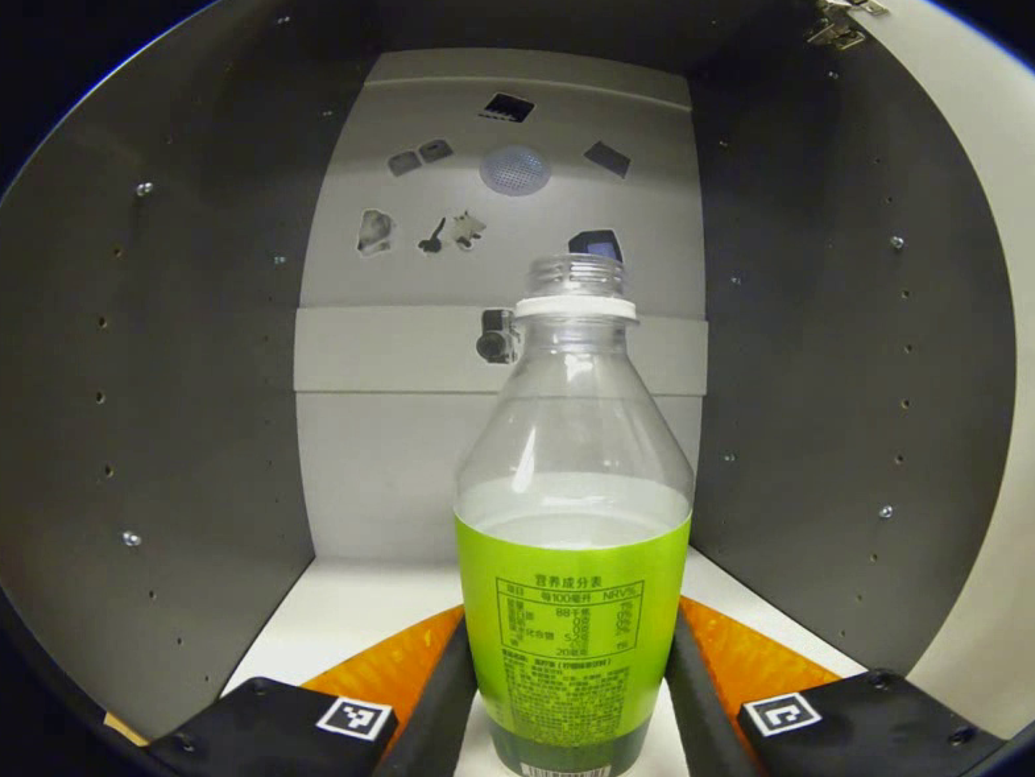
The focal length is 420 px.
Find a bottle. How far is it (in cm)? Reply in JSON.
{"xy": [574, 504], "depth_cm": 9.1}
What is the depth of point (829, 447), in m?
0.22
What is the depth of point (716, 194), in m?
0.33
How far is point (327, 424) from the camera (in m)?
0.31
